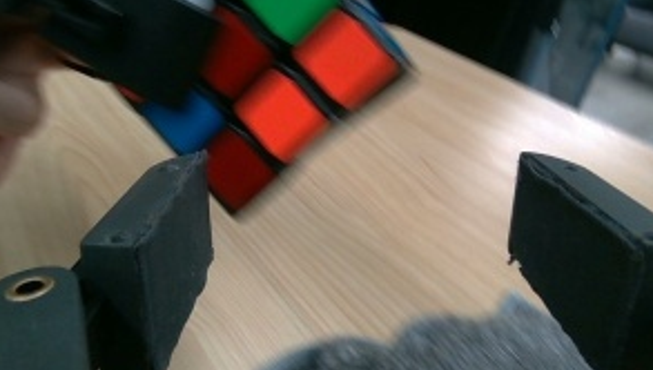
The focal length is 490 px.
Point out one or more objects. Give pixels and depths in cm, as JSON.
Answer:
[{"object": "cube", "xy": [286, 32], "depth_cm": 10.8}]

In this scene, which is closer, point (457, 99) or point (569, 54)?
point (457, 99)

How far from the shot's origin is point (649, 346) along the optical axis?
0.229ft

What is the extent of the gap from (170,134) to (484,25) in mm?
1390

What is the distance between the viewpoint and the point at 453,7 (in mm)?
1378

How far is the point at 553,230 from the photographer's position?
0.086m

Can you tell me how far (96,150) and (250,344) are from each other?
177mm

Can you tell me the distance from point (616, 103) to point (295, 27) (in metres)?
2.807

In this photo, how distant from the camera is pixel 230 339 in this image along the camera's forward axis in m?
0.210

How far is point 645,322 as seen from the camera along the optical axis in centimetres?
6.9

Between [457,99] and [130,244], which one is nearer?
[130,244]

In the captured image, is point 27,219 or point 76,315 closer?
point 76,315

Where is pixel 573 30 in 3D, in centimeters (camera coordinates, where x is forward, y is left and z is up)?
(167.1, -86.9, 54.5)

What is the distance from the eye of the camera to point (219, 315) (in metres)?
0.220

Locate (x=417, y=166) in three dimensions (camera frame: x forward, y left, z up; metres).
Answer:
(0.358, -0.067, 0.014)

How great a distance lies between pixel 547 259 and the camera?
89 mm

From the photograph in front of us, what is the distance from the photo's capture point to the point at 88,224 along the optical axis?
254mm

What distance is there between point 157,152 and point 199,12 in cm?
23.2
